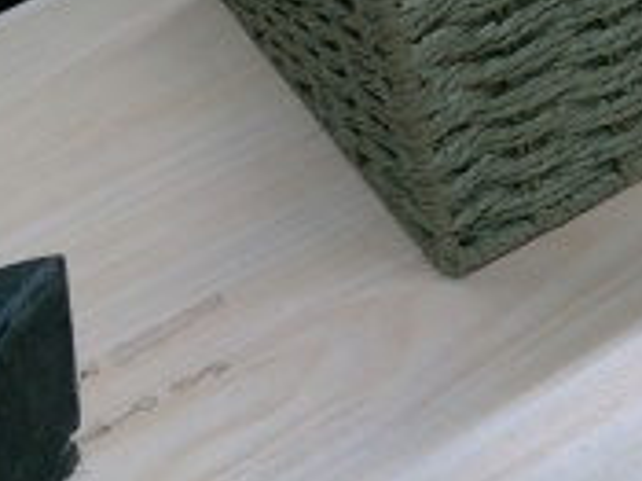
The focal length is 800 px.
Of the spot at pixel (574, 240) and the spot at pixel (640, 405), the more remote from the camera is the spot at pixel (574, 240).
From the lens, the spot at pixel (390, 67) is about 18.9 cm away.
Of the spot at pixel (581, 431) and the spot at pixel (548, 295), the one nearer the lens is the spot at pixel (581, 431).
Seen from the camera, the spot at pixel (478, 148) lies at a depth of 20.8 cm.
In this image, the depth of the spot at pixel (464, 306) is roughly 22.7 cm.
